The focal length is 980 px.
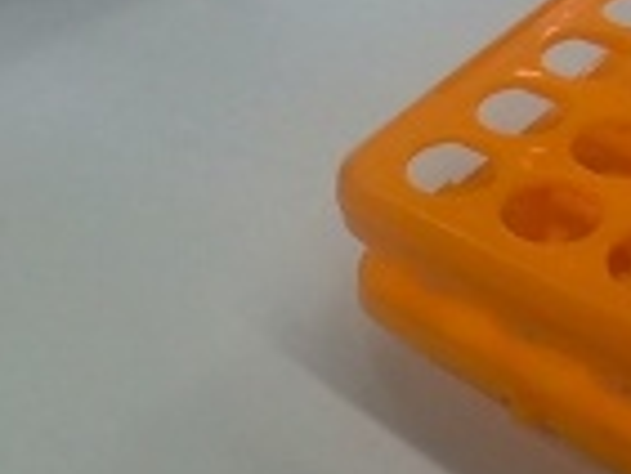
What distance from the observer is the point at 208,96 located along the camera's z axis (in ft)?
1.012

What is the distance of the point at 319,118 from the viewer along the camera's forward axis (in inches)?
11.58

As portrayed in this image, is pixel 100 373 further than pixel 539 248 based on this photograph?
Yes

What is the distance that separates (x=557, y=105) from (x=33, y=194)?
15.2 centimetres

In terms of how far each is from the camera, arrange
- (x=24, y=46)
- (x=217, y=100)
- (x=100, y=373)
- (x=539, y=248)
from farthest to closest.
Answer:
(x=24, y=46) → (x=217, y=100) → (x=100, y=373) → (x=539, y=248)

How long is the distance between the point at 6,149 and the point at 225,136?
2.73 inches

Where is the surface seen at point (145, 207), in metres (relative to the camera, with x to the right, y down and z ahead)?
(-0.048, -0.008, 0.272)

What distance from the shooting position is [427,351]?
20.8cm

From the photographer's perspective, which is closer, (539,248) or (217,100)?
(539,248)

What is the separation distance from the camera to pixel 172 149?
0.951 feet

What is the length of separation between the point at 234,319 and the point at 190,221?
0.040 m

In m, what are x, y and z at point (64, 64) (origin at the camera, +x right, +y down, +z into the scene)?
(-0.085, -0.058, 0.331)

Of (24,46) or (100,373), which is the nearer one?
(100,373)

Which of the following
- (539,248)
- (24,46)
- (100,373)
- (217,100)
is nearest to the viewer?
(539,248)

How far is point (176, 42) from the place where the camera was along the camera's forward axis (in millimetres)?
334

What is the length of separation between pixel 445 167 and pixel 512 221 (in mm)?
46

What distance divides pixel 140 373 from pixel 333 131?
0.324 ft

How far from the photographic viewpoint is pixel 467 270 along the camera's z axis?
0.595 feet

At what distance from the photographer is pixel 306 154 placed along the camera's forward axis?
0.282 m

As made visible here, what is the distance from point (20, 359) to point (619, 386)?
14.0 centimetres

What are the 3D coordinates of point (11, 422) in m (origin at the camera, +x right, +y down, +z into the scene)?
(-0.071, 0.043, 0.219)

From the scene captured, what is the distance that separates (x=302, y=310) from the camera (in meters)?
0.237

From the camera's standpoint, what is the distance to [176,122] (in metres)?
0.300
